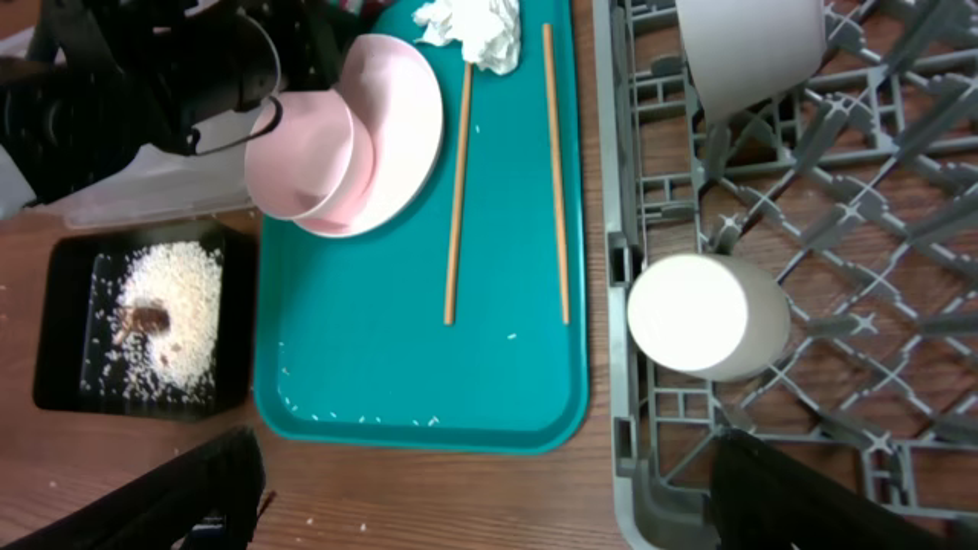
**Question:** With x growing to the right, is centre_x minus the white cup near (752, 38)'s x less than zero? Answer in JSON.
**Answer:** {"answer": "yes"}

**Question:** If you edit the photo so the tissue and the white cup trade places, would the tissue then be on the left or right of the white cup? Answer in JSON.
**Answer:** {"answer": "right"}

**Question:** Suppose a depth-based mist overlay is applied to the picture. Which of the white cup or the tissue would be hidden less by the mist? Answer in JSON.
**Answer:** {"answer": "the white cup"}

